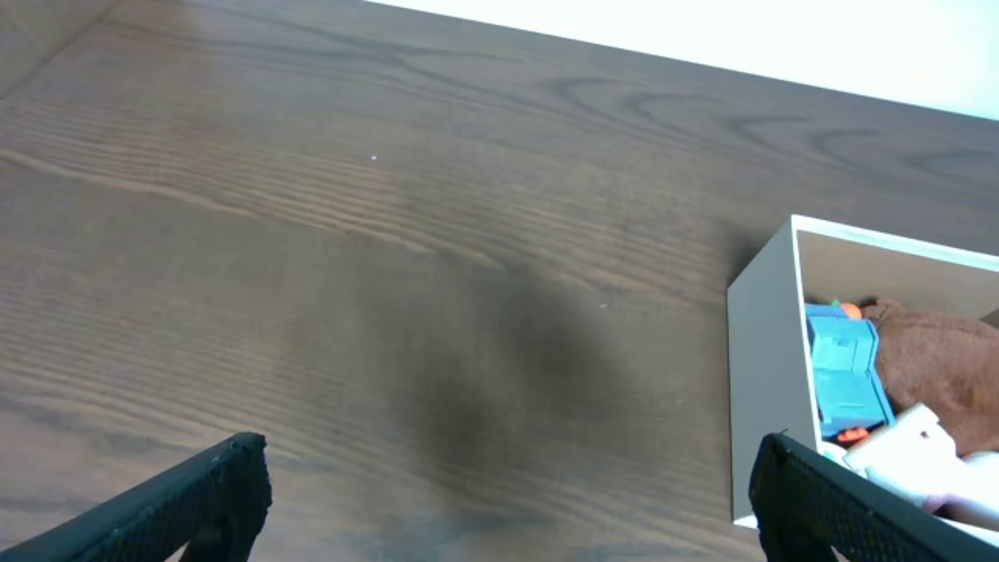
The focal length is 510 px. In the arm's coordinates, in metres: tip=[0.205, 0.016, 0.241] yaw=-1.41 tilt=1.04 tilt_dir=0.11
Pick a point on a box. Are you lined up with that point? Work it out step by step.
Box: at (828, 259)
Where the gripper would land, going straight down: below the image
Gap right in the image ≈ 0.252 m
Gap up in the image ≈ 0.190 m
Image right, in the arm's axes = (cos(yaw), sin(yaw)) = (cos(-1.41), sin(-1.41)) = (0.160, -0.987)
Image up, in the arm's axes = (-sin(yaw), cos(yaw)) = (0.987, 0.160)
Move = gap right * image right + gap up * image up = 0.252 * (0.160, -0.987) + 0.190 * (0.987, 0.160) = (0.228, -0.218) m
Target = tip + move = (0.205, 0.016) + (0.228, -0.218) = (0.433, -0.202) m
Length of the move = sqrt(0.228^2 + (-0.218)^2) = 0.315 m
Lined up (within 0.02 m)? 0.315 >= 0.02, so no
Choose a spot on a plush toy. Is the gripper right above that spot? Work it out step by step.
Plush toy: at (938, 352)
Where the gripper would land, going straight down: below the image
Gap right in the image ≈ 0.294 m
Gap up in the image ≈ 0.116 m
Image right, in the arm's axes = (cos(yaw), sin(yaw)) = (cos(-1.41), sin(-1.41)) = (0.160, -0.987)
Image up, in the arm's axes = (-sin(yaw), cos(yaw)) = (0.987, 0.160)
Move = gap right * image right + gap up * image up = 0.294 * (0.160, -0.987) + 0.116 * (0.987, 0.160) = (0.162, -0.272) m
Target = tip + move = (0.205, 0.016) + (0.162, -0.272) = (0.367, -0.256) m
Length of the move = sqrt(0.162^2 + (-0.272)^2) = 0.317 m
Lined up (within 0.02 m)? 0.317 >= 0.02, so no
